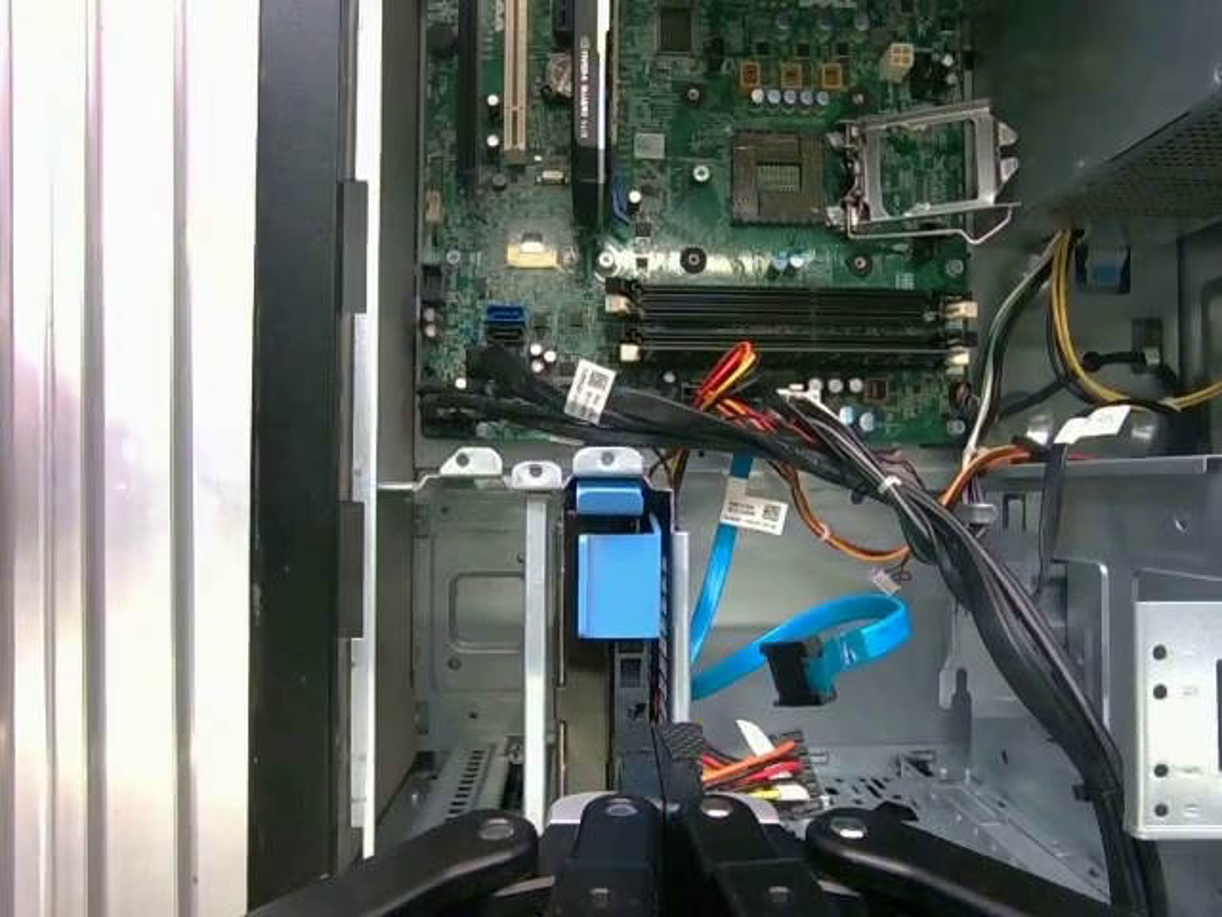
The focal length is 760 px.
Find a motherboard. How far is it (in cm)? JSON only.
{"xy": [642, 170], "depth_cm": 33.6}
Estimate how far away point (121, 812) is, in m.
0.339
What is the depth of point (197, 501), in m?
0.343
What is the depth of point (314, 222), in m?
0.173
